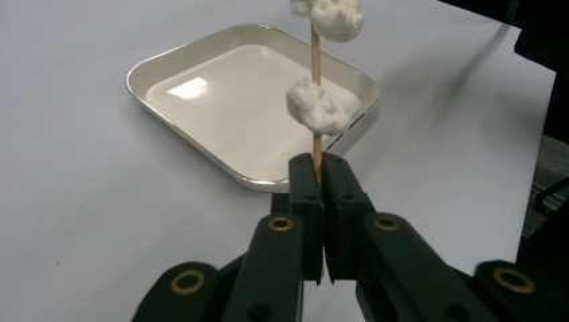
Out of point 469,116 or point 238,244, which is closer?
point 238,244

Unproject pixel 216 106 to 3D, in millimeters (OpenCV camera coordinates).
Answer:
(-51, -41, 221)

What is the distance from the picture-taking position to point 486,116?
0.865 feet

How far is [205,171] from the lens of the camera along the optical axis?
0.183 m

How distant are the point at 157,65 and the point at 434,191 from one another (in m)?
0.222

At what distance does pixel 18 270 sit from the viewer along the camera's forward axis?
13.2 cm

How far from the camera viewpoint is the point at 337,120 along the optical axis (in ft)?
0.269

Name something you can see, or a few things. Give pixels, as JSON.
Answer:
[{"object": "wooden skewer", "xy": [316, 61]}]

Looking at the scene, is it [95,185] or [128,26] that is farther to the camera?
[128,26]

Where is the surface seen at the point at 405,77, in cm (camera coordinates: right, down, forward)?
(12.1, -8.4, 29.1)

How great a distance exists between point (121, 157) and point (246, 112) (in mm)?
90

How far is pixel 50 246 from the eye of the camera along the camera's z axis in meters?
0.141

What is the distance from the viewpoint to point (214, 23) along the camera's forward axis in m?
0.310

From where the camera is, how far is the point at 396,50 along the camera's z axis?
32.8 centimetres

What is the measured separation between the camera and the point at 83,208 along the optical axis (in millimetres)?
156

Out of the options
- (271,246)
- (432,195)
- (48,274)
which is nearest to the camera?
(271,246)

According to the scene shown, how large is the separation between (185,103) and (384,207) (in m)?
0.158

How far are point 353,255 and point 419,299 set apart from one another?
0.088 ft
